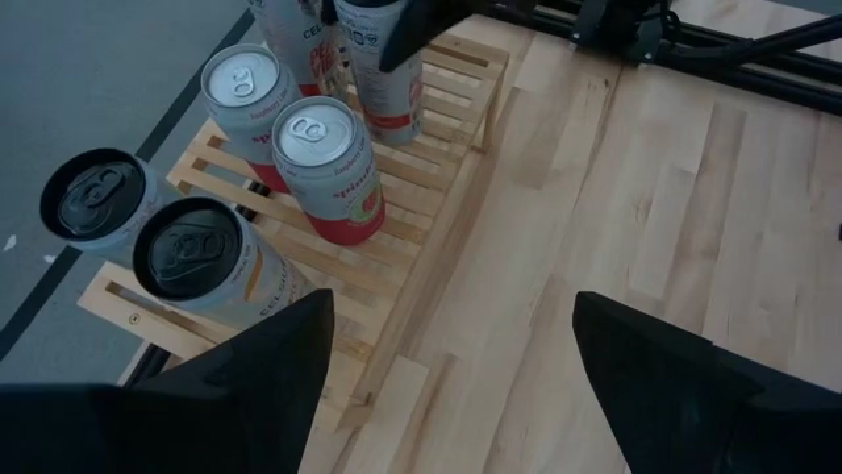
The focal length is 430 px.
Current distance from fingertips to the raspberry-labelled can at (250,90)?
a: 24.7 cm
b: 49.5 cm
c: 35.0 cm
a
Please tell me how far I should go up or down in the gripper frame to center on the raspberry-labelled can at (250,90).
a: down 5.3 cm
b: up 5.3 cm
b
